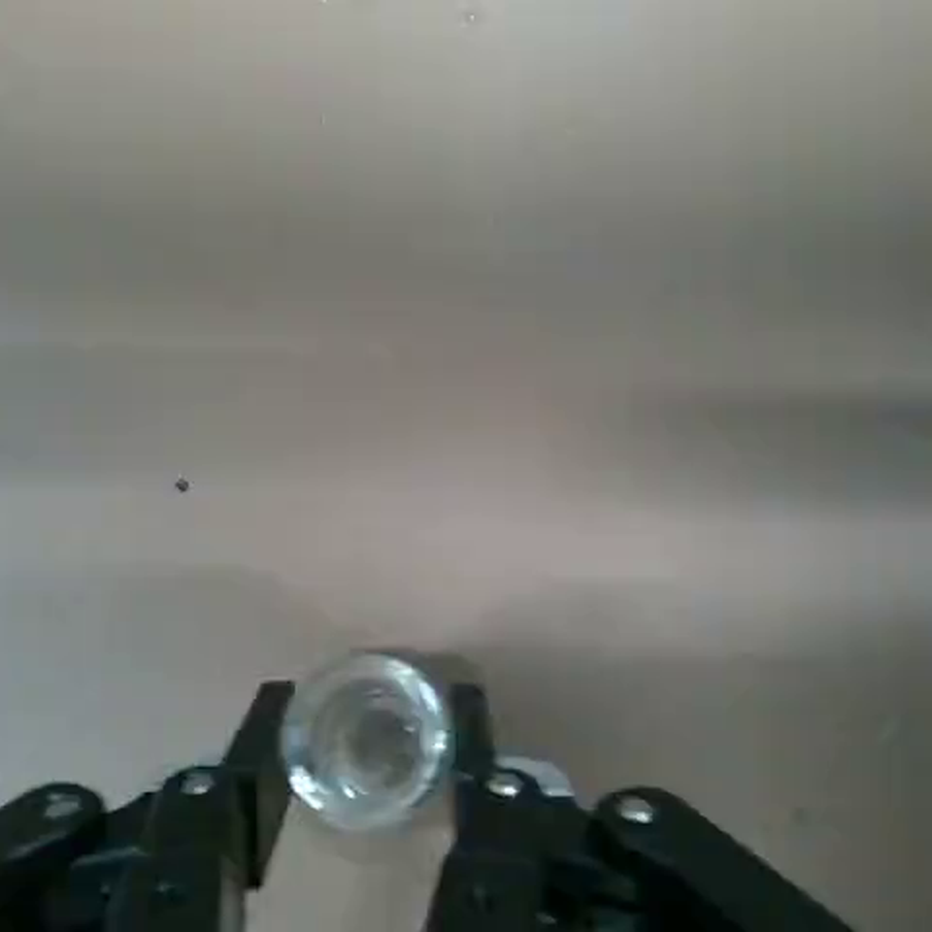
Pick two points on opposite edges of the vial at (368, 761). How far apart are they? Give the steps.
True size ≈ 3.0 cm
Endpoints: (368, 653), (368, 830)
Size in pixels = 830 - 653 = 177 px
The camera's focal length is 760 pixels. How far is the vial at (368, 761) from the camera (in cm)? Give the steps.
Distance from the camera = focal length × true size / size in pixels = 760 × 3.0 / 177 = 12.9 cm
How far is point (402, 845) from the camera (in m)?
0.17
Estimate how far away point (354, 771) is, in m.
0.14
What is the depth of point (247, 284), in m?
0.21
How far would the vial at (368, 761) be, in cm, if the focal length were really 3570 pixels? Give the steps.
Distance from the camera = focal length × true size / size in pixels = 3570 × 3.0 / 177 = 60.5 cm
